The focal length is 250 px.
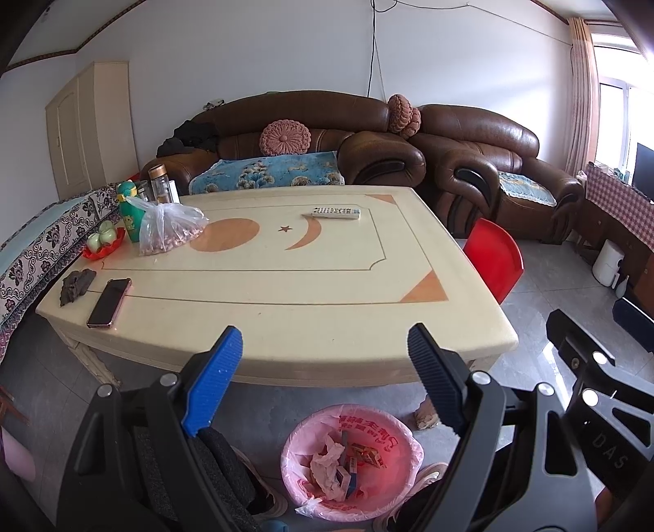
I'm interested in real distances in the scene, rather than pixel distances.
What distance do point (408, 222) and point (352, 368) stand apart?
0.488 m

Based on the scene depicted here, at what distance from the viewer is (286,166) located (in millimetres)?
1394

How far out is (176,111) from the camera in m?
1.814

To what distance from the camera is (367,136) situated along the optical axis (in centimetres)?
145.5

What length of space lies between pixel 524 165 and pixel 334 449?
2488mm

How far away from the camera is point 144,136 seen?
1.930 metres

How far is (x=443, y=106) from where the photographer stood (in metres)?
1.655

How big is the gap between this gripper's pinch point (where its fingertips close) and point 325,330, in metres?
0.271

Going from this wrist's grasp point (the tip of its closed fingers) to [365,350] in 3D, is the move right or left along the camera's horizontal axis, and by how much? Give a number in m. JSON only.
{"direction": "right", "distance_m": 0.057}

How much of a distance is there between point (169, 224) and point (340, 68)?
194.0cm

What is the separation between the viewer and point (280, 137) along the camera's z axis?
1.595 m

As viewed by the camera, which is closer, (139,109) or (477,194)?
(477,194)

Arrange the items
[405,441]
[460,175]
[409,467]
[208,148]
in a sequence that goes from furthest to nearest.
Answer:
[208,148], [460,175], [405,441], [409,467]

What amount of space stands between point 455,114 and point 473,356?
2046mm

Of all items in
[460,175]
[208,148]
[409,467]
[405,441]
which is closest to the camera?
[409,467]

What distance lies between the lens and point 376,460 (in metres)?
0.446

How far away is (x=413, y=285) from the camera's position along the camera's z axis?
0.476 metres

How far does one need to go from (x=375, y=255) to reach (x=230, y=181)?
113.8 cm

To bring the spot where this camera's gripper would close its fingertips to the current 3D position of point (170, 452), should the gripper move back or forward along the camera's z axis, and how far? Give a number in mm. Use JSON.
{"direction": "back", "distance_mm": 86}

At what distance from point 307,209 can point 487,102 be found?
2248mm

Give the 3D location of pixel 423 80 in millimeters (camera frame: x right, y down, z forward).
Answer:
(834, -1591, 1647)

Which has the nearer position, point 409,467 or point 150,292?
point 409,467

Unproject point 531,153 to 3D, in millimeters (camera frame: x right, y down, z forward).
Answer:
(1931, -1039, 1624)

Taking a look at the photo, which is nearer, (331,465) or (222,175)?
(331,465)

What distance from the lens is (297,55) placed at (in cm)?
157.9

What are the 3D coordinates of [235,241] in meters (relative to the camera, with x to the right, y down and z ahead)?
(-0.241, -0.058, 0.628)

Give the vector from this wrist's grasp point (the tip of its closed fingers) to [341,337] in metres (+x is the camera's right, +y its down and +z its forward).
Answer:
(0.022, 0.080, 0.250)
